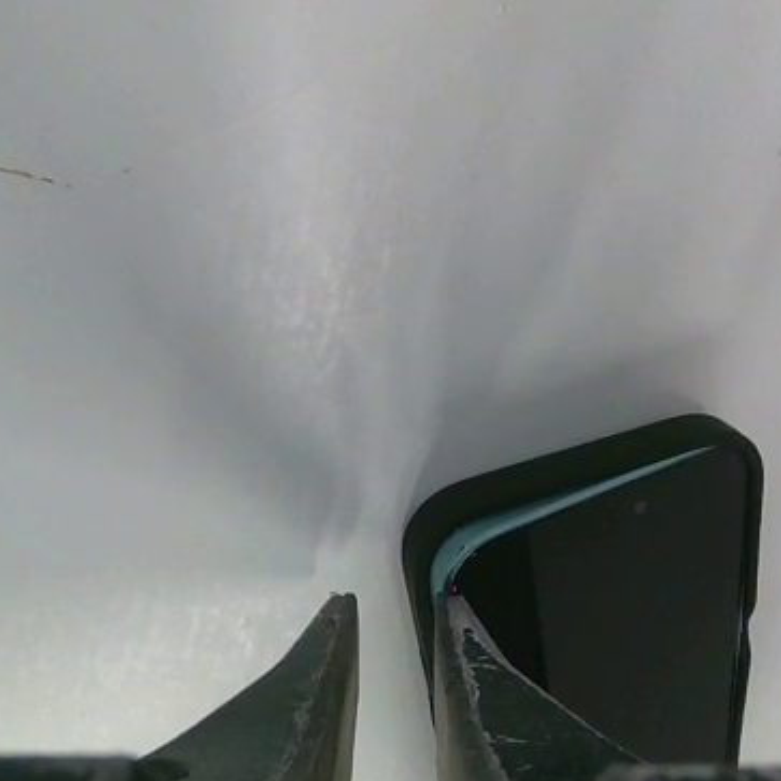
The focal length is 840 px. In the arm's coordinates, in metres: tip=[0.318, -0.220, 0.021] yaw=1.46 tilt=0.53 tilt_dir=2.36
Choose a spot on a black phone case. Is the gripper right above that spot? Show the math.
Black phone case: at (498, 491)
Going straight down, the gripper lands at: (367, 570)
Gap right in the picture ~ 0.024 m
Gap up in the picture ~ 0.016 m
Picture right, in the arm's axes = (cos(yaw), sin(yaw)) = (cos(1.46), sin(1.46)) = (0.111, 0.994)
Picture up, in the arm's axes = (-sin(yaw), cos(yaw)) = (-0.994, 0.111)
Move = gap right * picture right + gap up * picture up = 0.024 * (0.111, 0.994) + 0.016 * (-0.994, 0.111) = (-0.013, 0.026) m
Goal = tip + move = (0.318, -0.220) + (-0.013, 0.026) = (0.305, -0.194) m
Distance to move = sqrt((-0.013)**2 + 0.026**2) = 0.029 m
Lined up (within 0.02 m)? 0.029 >= 0.02, so no
